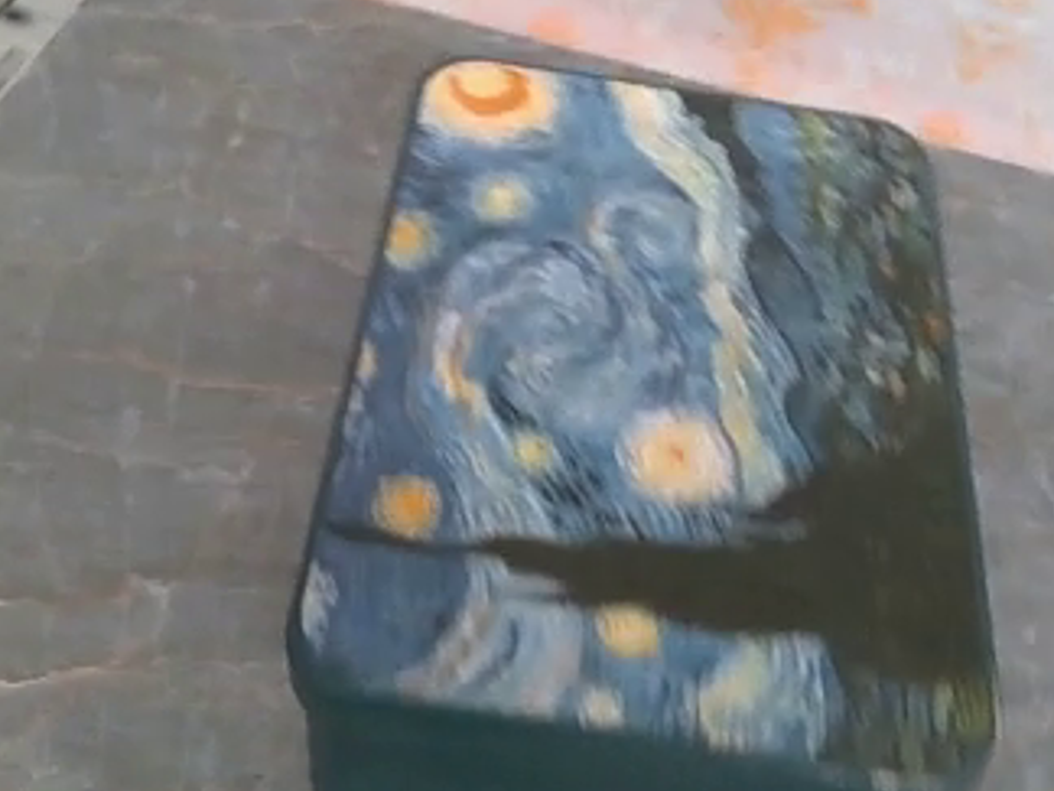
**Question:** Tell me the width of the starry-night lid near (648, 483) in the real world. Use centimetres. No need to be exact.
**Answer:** 13cm.

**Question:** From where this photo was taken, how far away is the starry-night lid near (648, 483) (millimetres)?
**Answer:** 250mm.

